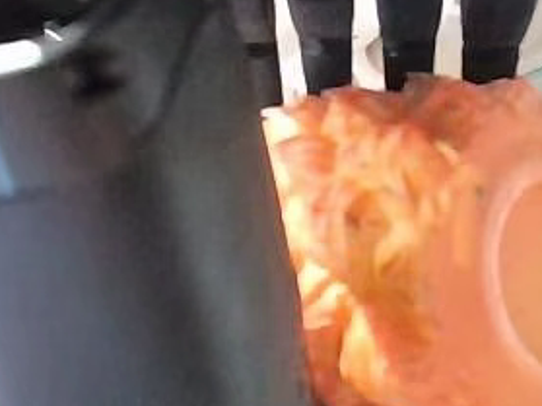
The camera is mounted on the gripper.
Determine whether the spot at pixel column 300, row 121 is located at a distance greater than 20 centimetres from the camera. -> No.
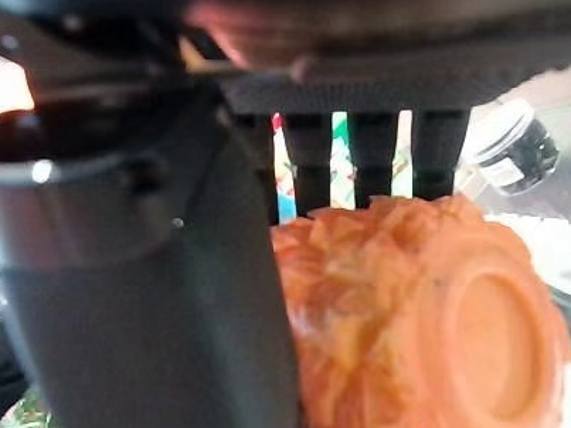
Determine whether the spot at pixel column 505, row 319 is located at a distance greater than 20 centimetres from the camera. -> No.
